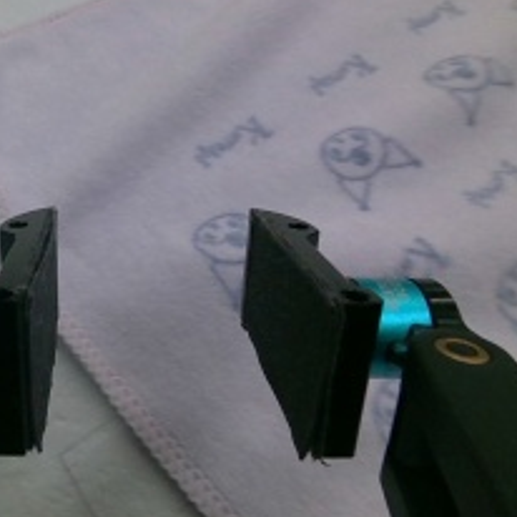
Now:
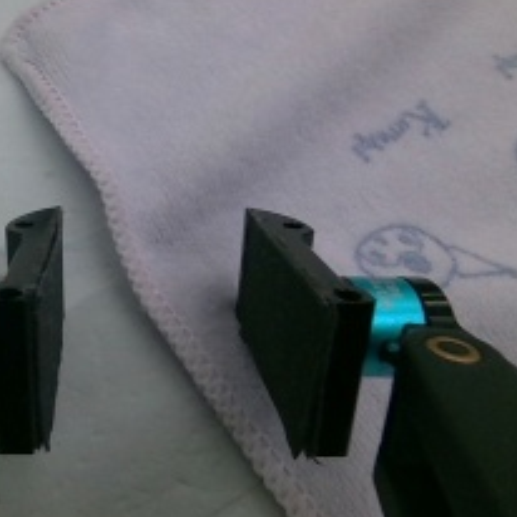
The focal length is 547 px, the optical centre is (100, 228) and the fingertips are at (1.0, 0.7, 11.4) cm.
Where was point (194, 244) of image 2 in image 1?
[68, 241]
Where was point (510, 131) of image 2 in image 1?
[318, 136]
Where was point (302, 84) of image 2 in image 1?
[156, 109]
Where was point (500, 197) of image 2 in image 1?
[307, 186]
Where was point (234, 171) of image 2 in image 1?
[99, 182]
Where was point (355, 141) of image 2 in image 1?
[197, 152]
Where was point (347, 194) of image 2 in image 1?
[190, 193]
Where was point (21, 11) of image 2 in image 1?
out of view
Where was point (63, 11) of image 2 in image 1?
out of view
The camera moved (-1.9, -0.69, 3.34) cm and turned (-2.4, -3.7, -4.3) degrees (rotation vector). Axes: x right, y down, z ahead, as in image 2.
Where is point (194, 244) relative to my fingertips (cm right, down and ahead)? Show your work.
Same point in image 1: (68, 241)
Lens distortion: small
Corrected for the turn = (68, 241) rotated by (2.4, 3.7, 4.3) degrees = (103, 217)
Shift in x = 103 - 194 = -91 px
Pixels from centre = 103 - 100 = 3 px
Depth = (focal length * move right - pixels from centre * move ahead) / shift = (547 * (-1.9) - 3 * 3.34) / (-91) = (-1039.3 - 10.02) / (-91) = -1049.32 / (-91) = 11.5 cm
Right of the camera = (x - centre x) * depth / focal length = (194 - 100) * 11.5 / 547 = 2.0 cm
Down from the camera = (y - centre y) * depth / focal length = (244 - 228) * 11.5 / 547 = 0.3 cm
From the fingertips = (right, down, depth) - fingertips = (2.0, 0.3, 11.5) - (1.0, 0.7, 11.4) = (1.0, -0.4, 0.1) cm
Would closing now pinch that exact spot? yes
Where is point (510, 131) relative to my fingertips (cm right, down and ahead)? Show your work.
Same point in image 1: (318, 136)
Lens distortion: small
Corrected for the turn = (318, 136) rotated by (2.4, 3.7, 4.3) degrees = (369, 128)
Shift in x = 369 - 510 = -141 px
Pixels from centre = 369 - 100 = 269 px
Depth = (focal length * move right - pixels from centre * move ahead) / shift = (547 * (-1.9) - 269 * 3.34) / (-141) = (-1039.3 - 898.46) / (-141) = -1937.76 / (-141) = 13.7 cm
Right of the camera ~ 10.4 cm
Down from the camera ~ -2.5 cm
From the fingertips = (right, down, depth) - fingertips = (10.4, -2.5, 13.7) - (1.0, 0.7, 11.4) = (9.4, -3.2, 2.3) cm
Would closing now pinch that exact spot? no
